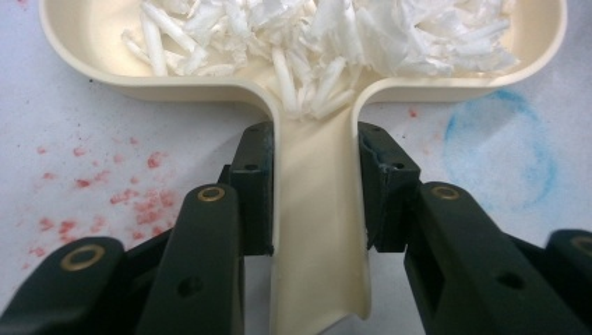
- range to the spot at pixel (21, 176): 102 millimetres
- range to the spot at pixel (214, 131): 109 millimetres
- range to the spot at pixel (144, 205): 102 millimetres
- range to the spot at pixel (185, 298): 42 millimetres
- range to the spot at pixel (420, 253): 66 millimetres
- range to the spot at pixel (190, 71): 95 millimetres
